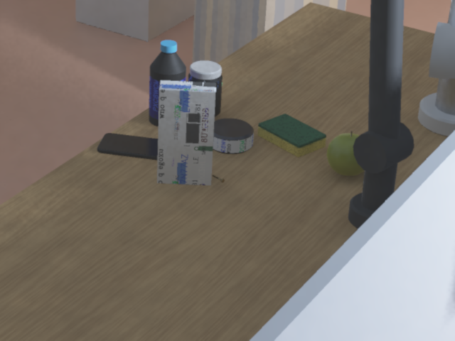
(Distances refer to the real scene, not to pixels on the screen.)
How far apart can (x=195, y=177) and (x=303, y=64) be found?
0.576 meters

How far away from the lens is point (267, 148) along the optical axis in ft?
7.603

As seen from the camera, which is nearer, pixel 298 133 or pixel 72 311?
pixel 72 311

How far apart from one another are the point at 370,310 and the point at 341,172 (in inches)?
29.85

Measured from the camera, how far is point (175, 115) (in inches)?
83.51

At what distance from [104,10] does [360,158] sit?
8.014ft

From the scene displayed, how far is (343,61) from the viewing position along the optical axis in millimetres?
2681

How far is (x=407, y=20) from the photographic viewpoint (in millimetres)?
4585

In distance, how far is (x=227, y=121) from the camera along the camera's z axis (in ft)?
7.638

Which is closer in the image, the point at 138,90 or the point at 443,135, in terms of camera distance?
the point at 443,135

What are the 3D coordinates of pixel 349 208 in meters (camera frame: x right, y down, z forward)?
(0.203, 0.063, 2.097)

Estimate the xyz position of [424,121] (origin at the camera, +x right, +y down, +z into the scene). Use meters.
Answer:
(0.377, -0.095, 2.416)

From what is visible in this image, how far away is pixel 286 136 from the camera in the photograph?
7.577ft

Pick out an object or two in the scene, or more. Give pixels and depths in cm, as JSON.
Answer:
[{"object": "can", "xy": [232, 136], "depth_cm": 227.9}, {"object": "phone", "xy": [129, 145], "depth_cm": 228.4}]

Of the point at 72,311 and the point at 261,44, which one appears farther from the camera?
the point at 261,44

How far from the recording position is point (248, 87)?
100.26 inches

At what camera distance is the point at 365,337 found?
1.491m

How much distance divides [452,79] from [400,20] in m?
0.467
